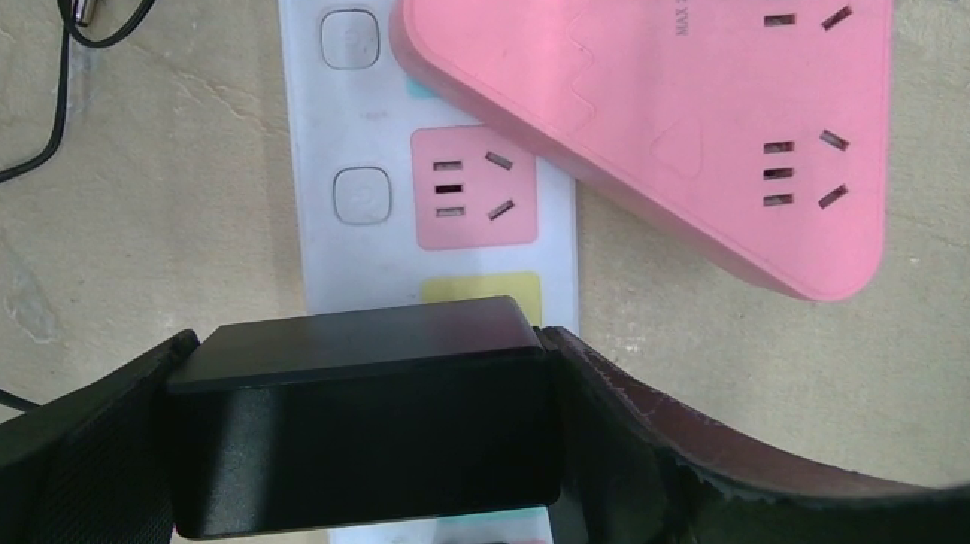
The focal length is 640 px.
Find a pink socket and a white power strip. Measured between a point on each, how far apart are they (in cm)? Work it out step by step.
Pink socket: pixel (473, 187), depth ≈ 17.7 cm
White power strip: pixel (306, 243), depth ≈ 17.9 cm
Gap in the image plane ≈ 4.9 cm
Depth gap = 17.9 - 17.7 = 0.2 cm
Distance = √(gap in the image plane² + depth gap²) = √(4.9² + 0.2²) = 4.9 cm
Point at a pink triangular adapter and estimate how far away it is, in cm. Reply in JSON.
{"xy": [664, 64], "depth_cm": 14.5}
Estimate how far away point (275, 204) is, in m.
0.206
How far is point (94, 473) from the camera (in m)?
0.092
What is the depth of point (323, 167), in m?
0.175
